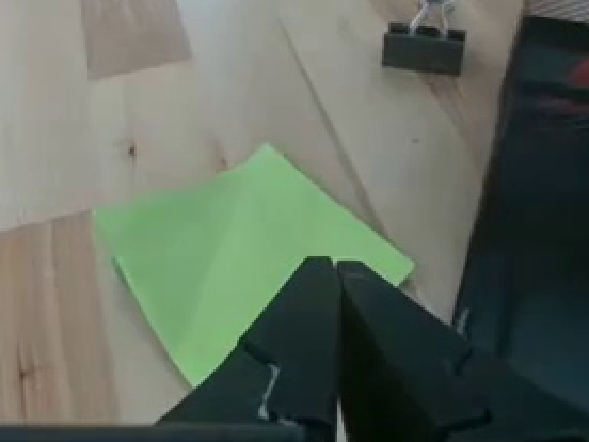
**At what distance from the camera does the point at 487,411 appear? Roughly is fine.**
~6 centimetres

**how much further is the point at 506,270 than the point at 370,340 from the cam
Roughly is fine.**
~14 centimetres

**In this picture, how far from the camera is the point at 152,62? Roughly is fine.**
~30 centimetres

**Could you tell me how far apart the point at 487,411 and the point at 152,62 really are? Roughly is fine.**
~26 centimetres

**Checking: how far is the point at 141,391 from my camera right now? Roughly is fine.**
~20 centimetres

**Of the point at 65,195 and the point at 218,408, which is a longer way from the camera?**
The point at 65,195

**Estimate the true distance between the point at 506,270 and the point at 370,340. Roughly is fine.**
~15 centimetres

